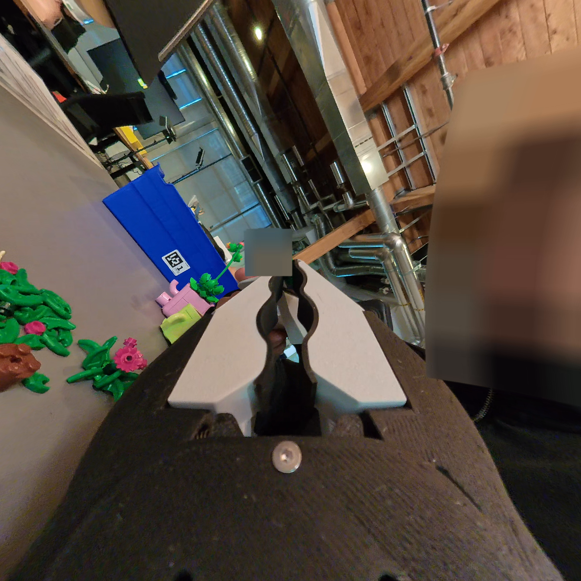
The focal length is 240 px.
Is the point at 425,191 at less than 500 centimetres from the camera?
yep
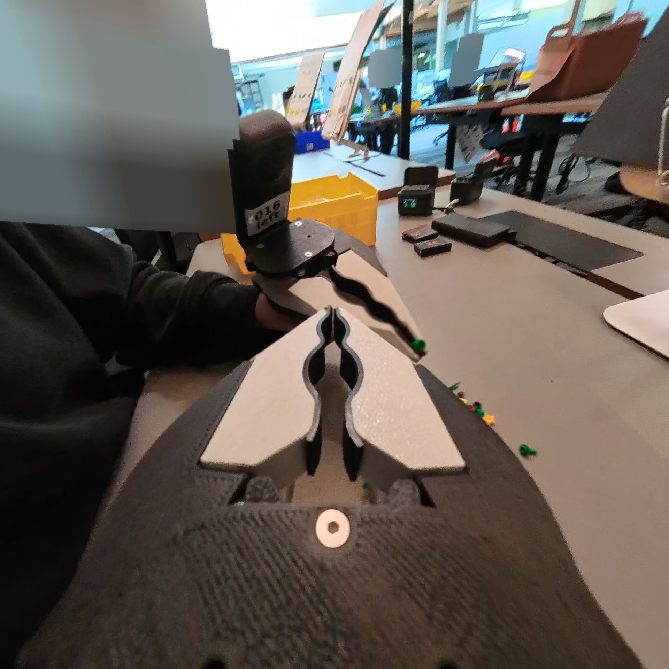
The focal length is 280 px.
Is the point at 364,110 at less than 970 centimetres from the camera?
yep
